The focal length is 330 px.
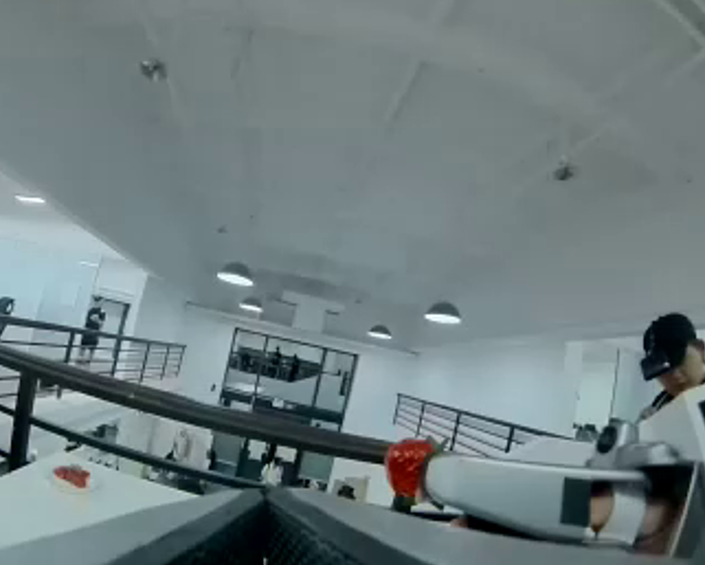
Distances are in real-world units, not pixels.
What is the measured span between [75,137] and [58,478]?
122.12 inches

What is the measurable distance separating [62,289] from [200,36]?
4642 mm

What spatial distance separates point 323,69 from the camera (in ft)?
9.26

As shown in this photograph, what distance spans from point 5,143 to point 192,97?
1.79m

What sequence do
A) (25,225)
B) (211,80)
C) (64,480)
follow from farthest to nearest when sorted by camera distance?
1. (25,225)
2. (211,80)
3. (64,480)

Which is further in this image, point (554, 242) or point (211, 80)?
point (554, 242)

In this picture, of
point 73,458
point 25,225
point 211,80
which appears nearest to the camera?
point 73,458

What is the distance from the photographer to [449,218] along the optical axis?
4.59 meters

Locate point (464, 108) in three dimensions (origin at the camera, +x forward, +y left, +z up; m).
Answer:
(3.087, -1.097, 1.631)

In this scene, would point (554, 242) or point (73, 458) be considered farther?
point (554, 242)

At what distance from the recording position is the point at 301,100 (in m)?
3.13

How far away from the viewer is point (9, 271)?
3.69 metres

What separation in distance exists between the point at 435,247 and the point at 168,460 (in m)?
4.86

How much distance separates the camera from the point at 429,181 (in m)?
4.08

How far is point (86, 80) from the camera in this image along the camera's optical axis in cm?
212.5

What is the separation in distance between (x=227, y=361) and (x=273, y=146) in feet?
18.03

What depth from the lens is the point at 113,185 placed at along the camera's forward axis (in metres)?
3.06

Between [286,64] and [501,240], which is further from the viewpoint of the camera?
[501,240]

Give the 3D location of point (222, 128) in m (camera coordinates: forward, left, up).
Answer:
(3.312, 1.317, 1.716)

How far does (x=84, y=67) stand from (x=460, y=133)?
3.53 metres

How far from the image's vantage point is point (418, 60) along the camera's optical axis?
2653 millimetres

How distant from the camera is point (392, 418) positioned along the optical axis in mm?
8030

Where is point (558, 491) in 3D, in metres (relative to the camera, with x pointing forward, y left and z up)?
(0.118, -0.091, -0.081)
